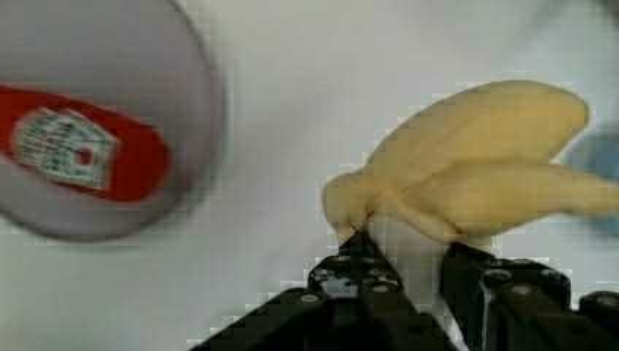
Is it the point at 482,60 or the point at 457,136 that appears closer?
the point at 457,136

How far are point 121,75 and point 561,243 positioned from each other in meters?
0.391

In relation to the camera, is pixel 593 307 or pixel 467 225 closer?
pixel 593 307

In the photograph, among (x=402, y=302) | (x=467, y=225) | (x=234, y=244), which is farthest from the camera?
(x=234, y=244)

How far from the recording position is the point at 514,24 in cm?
38.6

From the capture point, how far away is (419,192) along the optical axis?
0.160 m

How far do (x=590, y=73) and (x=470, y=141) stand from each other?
0.984ft

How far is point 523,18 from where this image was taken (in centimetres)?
38.6

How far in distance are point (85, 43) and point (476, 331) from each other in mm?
344

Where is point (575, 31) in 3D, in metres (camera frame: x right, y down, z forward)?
(0.222, -0.118, 0.386)

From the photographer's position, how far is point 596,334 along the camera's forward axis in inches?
3.40

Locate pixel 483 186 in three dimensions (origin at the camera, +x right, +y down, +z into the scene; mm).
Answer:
(57, 6, 153)

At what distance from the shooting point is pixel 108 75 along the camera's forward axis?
0.353 meters

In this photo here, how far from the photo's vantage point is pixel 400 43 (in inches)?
15.18

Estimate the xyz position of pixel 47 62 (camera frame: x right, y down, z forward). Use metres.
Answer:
(-0.207, -0.083, 0.348)

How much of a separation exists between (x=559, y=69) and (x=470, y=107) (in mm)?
281

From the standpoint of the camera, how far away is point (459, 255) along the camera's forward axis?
14.9 centimetres

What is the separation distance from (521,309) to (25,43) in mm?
383

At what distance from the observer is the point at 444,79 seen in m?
0.387

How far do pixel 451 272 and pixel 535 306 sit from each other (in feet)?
0.143

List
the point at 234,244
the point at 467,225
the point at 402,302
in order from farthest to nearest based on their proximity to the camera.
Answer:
1. the point at 234,244
2. the point at 467,225
3. the point at 402,302

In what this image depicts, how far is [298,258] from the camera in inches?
15.00
